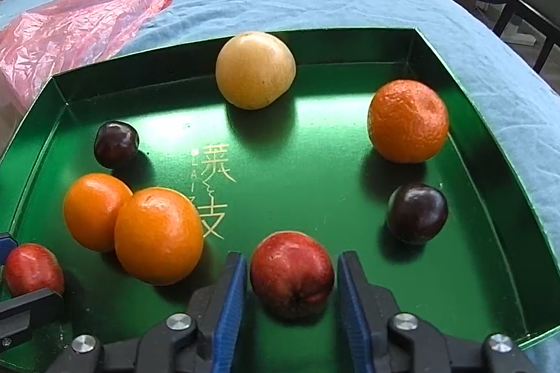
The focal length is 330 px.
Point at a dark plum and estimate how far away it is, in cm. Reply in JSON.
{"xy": [116, 144], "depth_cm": 16.7}
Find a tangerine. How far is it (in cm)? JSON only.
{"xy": [408, 120], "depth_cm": 14.9}
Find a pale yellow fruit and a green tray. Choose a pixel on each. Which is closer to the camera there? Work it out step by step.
Pale yellow fruit: pixel (254, 70), depth ≈ 18.3 cm
Green tray: pixel (502, 192), depth ≈ 13.9 cm
Compare the depths: 13.9 < 18.3
Closer: green tray
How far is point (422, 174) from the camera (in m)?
0.170
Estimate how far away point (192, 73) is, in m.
0.229
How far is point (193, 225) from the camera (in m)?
0.126
